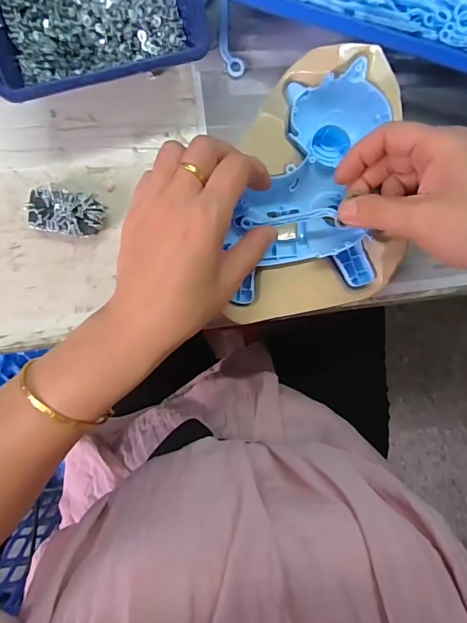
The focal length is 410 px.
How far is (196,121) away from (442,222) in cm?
20.3

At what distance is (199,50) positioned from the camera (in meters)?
0.278

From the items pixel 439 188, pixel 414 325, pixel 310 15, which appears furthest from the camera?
pixel 414 325

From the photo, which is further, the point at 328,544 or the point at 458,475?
the point at 458,475

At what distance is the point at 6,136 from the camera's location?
1.048ft

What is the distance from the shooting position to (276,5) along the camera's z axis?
0.287m

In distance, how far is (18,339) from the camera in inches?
13.33

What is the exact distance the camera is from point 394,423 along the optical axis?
1.156 metres

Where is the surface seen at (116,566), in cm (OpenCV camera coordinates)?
(-5.6, 12.3, 20.3)

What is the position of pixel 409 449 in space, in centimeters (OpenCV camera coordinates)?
(49.8, 38.8, 115.4)

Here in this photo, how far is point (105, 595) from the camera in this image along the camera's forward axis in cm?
19.2

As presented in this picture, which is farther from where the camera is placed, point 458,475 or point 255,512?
point 458,475

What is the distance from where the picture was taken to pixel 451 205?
0.234 m

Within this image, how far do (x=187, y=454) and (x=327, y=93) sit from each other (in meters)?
0.290

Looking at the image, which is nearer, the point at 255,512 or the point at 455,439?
the point at 255,512

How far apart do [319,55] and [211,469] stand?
0.302 metres

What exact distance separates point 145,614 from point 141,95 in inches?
13.19

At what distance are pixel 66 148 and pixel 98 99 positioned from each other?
0.045 meters

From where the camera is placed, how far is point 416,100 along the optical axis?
1.136ft

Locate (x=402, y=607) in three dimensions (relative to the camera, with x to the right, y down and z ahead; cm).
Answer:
(7.7, 13.4, 18.5)

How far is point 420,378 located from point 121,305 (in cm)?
106.2

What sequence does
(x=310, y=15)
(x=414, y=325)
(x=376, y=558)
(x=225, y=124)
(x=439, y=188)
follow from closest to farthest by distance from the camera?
(x=376, y=558) < (x=439, y=188) < (x=310, y=15) < (x=225, y=124) < (x=414, y=325)

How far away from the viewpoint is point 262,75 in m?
0.327
